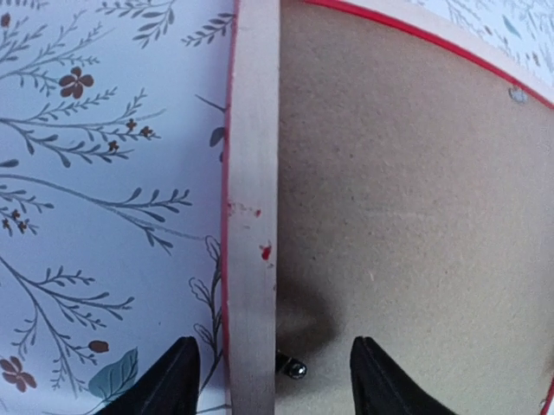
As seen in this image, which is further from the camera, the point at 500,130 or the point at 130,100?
the point at 500,130

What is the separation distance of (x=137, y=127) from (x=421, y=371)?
6.90 inches

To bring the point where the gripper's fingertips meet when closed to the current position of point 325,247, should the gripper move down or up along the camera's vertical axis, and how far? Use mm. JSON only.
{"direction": "up", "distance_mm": 35}

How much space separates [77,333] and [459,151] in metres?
0.20

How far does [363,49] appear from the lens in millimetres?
123

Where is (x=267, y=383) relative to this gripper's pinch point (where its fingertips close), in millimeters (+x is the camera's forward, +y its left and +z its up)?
(5, 3, -17)

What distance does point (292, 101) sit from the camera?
0.11m

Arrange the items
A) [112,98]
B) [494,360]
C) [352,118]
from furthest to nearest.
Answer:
[494,360]
[352,118]
[112,98]

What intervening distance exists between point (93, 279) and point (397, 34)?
18.0cm

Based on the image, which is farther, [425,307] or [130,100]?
[425,307]

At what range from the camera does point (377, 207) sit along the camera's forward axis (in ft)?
0.39

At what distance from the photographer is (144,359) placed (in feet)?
0.31

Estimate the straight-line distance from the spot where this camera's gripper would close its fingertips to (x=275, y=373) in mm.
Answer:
20

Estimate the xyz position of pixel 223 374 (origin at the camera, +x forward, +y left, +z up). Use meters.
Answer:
(0.103, 0.020, -0.068)

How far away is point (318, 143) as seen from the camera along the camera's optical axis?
0.12 m

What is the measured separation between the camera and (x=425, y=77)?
0.13m

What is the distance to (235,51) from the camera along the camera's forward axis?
0.10 meters

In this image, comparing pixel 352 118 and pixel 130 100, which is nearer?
pixel 130 100

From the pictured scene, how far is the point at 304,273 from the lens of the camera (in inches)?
4.35

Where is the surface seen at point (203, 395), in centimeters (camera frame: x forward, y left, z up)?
(10.0, 2.9, -7.8)

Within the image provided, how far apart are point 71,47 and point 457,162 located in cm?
19.1

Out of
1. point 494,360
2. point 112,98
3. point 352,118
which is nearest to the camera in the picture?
point 112,98

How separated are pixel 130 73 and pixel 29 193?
61 millimetres

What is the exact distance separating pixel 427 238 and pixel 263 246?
8.0 cm

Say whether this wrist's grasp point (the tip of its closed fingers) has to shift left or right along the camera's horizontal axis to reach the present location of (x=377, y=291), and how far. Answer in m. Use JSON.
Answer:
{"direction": "right", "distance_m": 0.044}

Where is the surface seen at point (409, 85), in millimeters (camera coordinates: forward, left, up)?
(128, -67, 59)

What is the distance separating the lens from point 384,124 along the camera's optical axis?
0.404 ft
